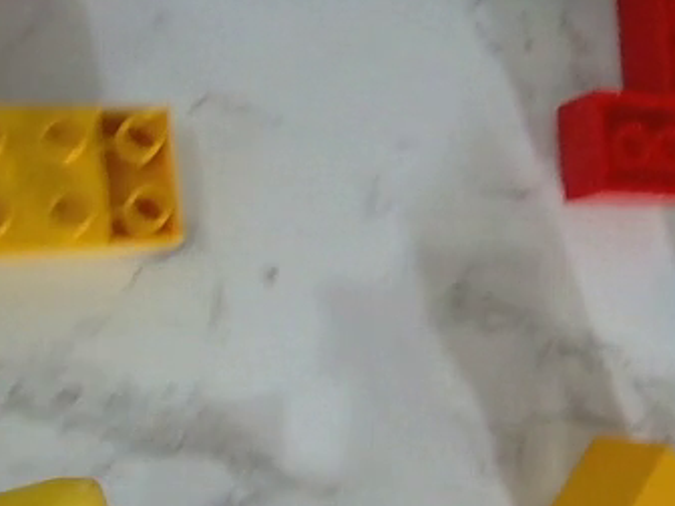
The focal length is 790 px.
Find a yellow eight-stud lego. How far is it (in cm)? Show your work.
Pixel: (9, 179)
Endpoints: (11, 107), (11, 256)
Size in pixels = 256 - 107 = 149 px
Physical size: about 3.1 cm
Depth = focal length * physical size / size in pixels = 790 * 3.1 / 149 = 16.4 cm
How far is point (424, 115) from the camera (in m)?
0.235
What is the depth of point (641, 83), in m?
0.265
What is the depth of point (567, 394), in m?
0.251
